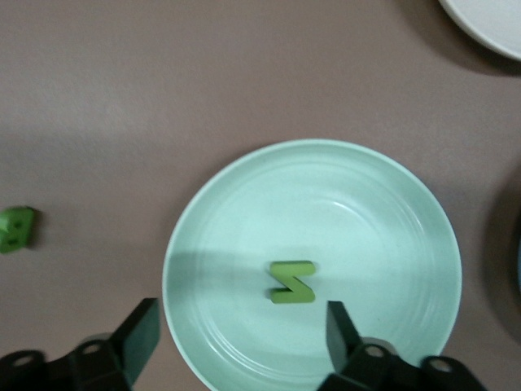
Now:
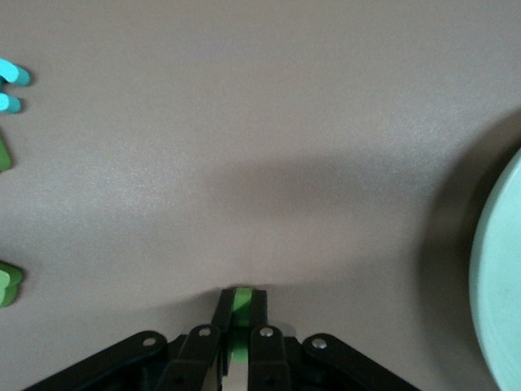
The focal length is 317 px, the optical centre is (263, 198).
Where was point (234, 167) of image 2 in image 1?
[44, 114]
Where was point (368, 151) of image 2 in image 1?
[144, 133]
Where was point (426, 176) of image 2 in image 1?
[182, 165]
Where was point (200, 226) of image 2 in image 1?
[9, 148]
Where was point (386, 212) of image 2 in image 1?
[146, 181]
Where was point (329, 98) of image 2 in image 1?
[125, 86]
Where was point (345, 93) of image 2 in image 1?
[138, 85]
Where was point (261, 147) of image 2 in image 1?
[67, 106]
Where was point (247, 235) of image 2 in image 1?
[42, 166]
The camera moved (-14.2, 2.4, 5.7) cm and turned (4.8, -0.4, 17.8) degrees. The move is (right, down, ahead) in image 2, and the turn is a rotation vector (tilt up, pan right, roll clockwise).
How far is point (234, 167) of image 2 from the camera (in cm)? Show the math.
Match in image 1: (44, 114)
Lens distortion: small
Corrected for the turn = (44, 114) rotated by (-4.8, 0.4, -17.8) degrees = (38, 211)
Shift in x = 38 - 234 = -196 px
Pixels from centre = 38 - 263 = -225 px
Depth = (focal length * move right - pixels from centre * move ahead) / shift = (317 * (-14.2) - (-225) * 5.7) / (-196) = (-4501.4 - (-1282.5)) / (-196) = -3218.9 / (-196) = 16.4 cm
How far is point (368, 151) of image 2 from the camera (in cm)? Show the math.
Match in image 1: (144, 133)
Lens distortion: small
Corrected for the turn = (144, 133) rotated by (-4.8, 0.4, -17.8) degrees = (138, 198)
Shift in x = 138 - 368 = -230 px
Pixels from centre = 138 - 263 = -125 px
Depth = (focal length * move right - pixels from centre * move ahead) / shift = (317 * (-14.2) - (-125) * 5.7) / (-230) = (-4501.4 - (-712.5)) / (-230) = -3788.9 / (-230) = 16.5 cm
